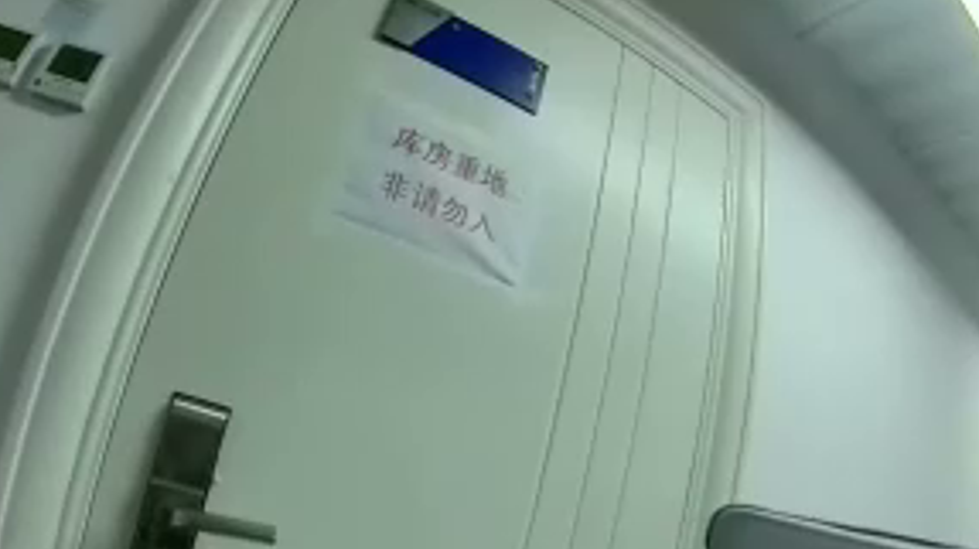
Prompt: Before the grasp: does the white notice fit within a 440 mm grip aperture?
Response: Yep.

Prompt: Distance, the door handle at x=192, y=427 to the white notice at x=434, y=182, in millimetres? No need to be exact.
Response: 464

